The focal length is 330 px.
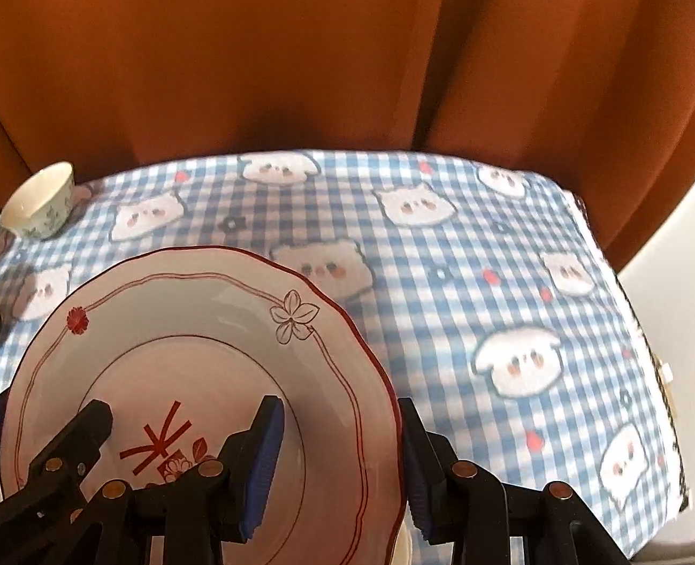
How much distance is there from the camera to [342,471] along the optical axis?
0.308 ft

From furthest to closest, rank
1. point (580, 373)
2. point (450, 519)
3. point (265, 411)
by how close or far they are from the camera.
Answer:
point (580, 373) > point (265, 411) > point (450, 519)

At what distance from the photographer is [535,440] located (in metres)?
0.234

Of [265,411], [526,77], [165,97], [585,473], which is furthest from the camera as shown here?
[526,77]

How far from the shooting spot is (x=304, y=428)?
110 mm

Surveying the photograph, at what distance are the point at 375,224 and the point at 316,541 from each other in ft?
1.056

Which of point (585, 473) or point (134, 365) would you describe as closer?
point (134, 365)

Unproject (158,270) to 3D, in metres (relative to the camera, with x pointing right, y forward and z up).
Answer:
(-0.080, 0.124, 0.007)

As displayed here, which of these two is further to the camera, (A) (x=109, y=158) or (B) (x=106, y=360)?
(A) (x=109, y=158)

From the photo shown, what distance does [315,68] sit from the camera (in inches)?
13.19

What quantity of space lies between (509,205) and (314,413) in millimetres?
444

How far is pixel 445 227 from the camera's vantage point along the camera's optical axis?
14.98 inches

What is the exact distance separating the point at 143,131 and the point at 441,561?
567 millimetres

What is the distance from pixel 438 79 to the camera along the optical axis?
376 millimetres

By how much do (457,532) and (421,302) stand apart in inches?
10.18

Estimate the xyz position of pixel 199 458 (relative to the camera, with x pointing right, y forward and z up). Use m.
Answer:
(-0.057, 0.104, -0.067)

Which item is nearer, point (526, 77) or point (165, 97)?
point (165, 97)

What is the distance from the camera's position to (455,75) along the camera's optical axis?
364 millimetres

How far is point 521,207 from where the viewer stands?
441 millimetres

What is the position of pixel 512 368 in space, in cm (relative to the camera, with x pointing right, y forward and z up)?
(15.6, 27.5, -7.7)

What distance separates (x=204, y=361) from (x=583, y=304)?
0.421 meters

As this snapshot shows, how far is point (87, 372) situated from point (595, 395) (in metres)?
0.424

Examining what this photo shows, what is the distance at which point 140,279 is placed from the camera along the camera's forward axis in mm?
121
